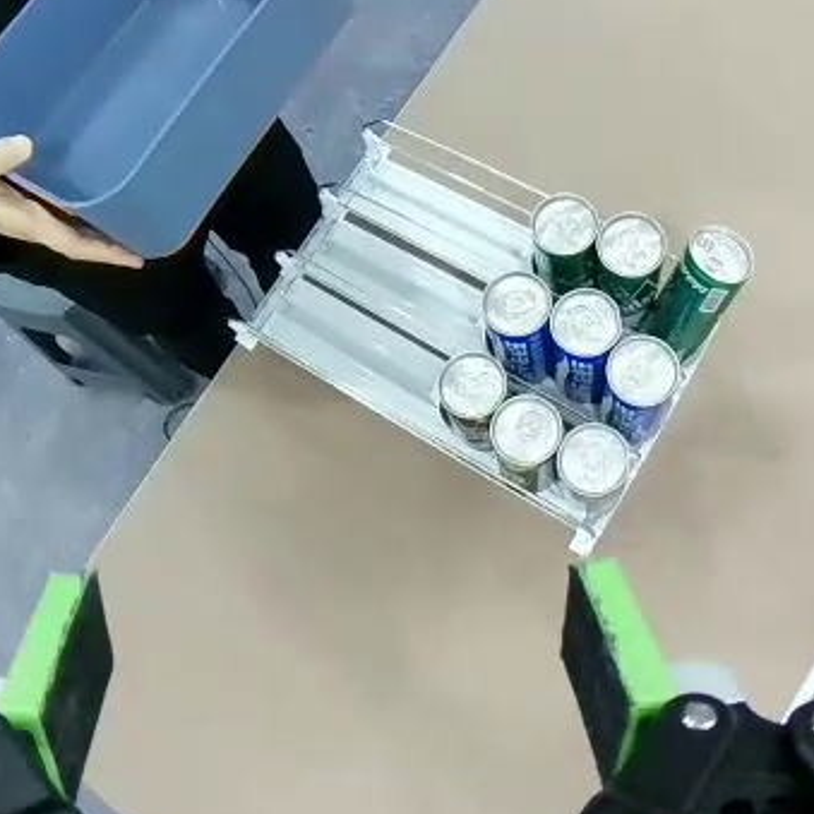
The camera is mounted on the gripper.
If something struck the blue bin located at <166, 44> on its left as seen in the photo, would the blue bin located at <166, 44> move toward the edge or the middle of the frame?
The middle.
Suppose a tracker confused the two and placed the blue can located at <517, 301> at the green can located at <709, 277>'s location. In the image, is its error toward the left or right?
Right.
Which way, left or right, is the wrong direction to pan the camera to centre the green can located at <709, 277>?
Left.
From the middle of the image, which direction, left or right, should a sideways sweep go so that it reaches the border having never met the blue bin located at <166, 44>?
Right.
